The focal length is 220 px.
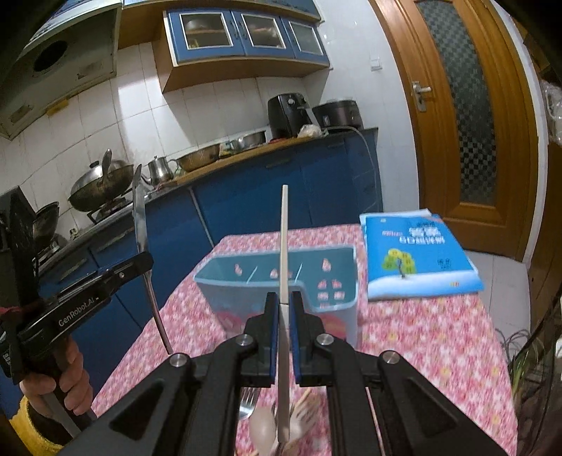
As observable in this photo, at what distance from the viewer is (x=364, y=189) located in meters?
1.261

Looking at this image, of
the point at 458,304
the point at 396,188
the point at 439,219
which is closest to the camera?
the point at 458,304

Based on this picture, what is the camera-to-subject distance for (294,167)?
87.8 centimetres

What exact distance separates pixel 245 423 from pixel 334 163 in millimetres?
1107

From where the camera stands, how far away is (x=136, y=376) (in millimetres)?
238

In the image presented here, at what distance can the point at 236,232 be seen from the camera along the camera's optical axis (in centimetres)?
77.5

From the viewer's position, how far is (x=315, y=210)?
40.14 inches

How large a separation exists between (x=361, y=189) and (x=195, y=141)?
3.351 feet

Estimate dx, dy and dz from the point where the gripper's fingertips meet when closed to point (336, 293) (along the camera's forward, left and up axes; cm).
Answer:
(13.5, -6.9, -2.7)

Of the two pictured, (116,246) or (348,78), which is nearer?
(116,246)

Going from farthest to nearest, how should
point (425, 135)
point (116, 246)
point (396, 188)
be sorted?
point (396, 188), point (425, 135), point (116, 246)

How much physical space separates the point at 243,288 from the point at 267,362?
155mm

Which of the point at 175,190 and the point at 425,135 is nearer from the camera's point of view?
the point at 175,190

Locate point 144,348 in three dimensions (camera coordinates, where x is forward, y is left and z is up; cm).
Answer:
(29.5, 24.6, -18.8)

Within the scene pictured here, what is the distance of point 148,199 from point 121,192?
0.280m

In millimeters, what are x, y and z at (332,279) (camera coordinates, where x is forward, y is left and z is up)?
(259, -62, -44)

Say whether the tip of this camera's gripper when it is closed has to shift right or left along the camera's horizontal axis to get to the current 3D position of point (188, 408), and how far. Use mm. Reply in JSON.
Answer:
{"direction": "left", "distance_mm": 31}

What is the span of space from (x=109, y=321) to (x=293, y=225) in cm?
83.2

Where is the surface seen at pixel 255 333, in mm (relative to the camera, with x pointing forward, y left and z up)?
(82, 11, -36)

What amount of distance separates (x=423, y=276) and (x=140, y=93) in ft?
4.546

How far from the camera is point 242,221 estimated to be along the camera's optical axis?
0.780m

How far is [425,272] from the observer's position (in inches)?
11.21

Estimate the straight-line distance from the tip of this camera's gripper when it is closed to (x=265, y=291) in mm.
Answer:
83

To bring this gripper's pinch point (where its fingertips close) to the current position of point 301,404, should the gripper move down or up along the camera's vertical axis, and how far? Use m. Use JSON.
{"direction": "down", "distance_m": 0.133}

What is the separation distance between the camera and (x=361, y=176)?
3.979ft

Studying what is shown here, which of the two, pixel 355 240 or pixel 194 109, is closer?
pixel 355 240

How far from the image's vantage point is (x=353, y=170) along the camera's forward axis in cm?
114.9
